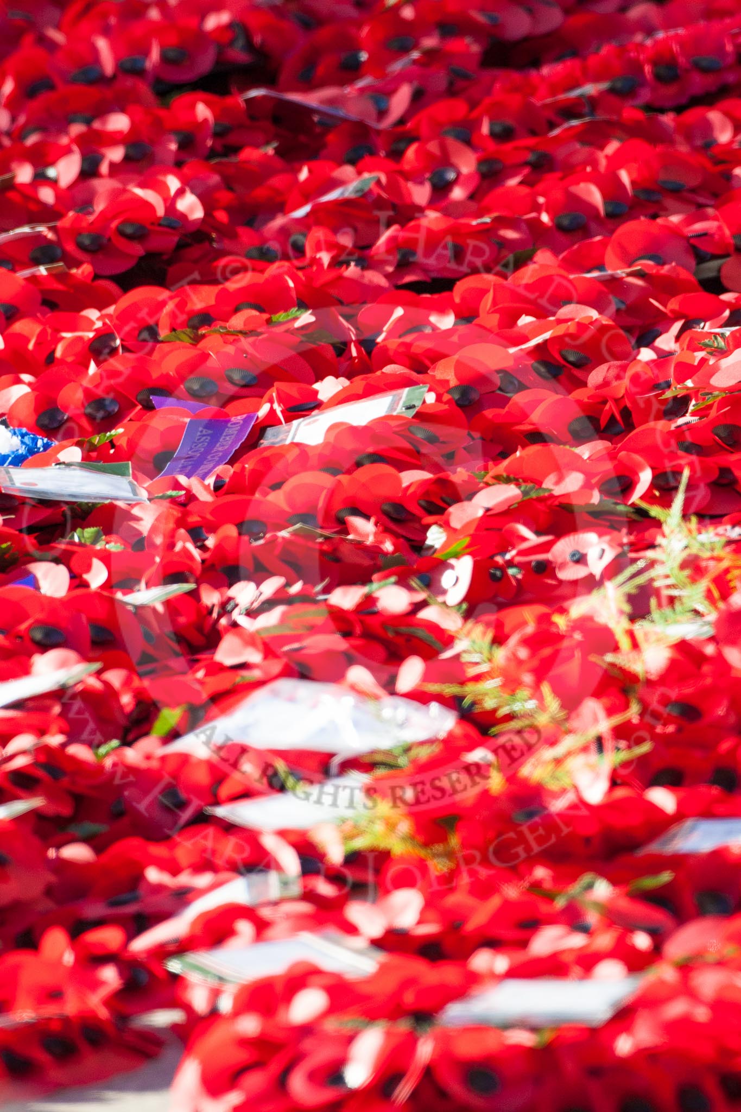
Do you think point (394, 927) or point (430, 441) is closer to the camera?
Point (394, 927)
I'd like to know the distance between point (83, 854) and the white card at (319, 721).
About 16.3 cm
Tell me the distance between the camera and the white card at (319, 721).
About 99.6 cm
Give me the depth of point (83, 854).
About 97.0 cm
